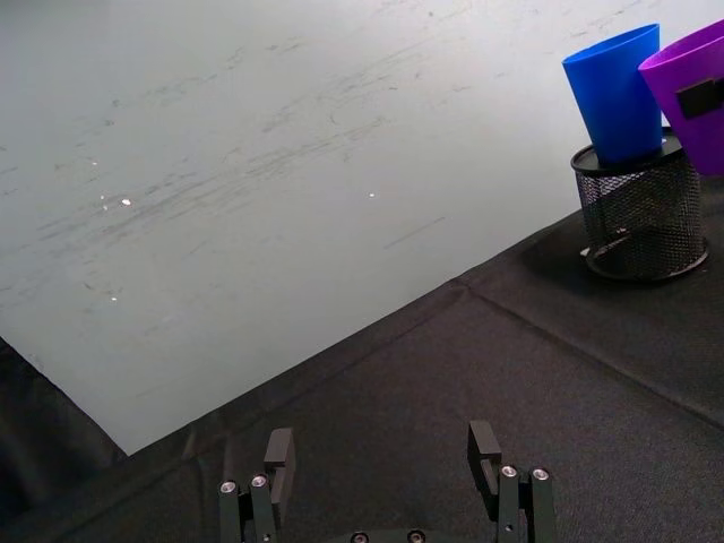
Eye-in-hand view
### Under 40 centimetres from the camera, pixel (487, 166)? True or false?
false

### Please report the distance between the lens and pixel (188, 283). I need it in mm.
654 millimetres

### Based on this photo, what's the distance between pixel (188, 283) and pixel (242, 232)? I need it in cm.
10.9 centimetres

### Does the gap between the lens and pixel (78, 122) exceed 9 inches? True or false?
true

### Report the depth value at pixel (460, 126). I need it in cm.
71.1 centimetres

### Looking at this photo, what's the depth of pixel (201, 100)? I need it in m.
0.588 metres

